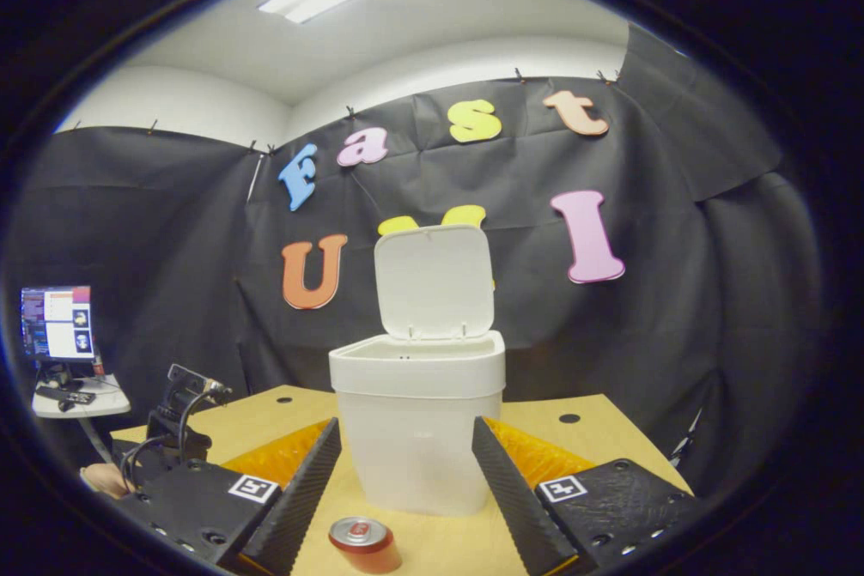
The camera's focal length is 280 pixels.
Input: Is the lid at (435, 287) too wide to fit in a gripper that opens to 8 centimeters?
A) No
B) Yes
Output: B
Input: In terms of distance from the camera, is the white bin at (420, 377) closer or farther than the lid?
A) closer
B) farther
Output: A
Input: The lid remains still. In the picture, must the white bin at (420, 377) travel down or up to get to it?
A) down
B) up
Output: B
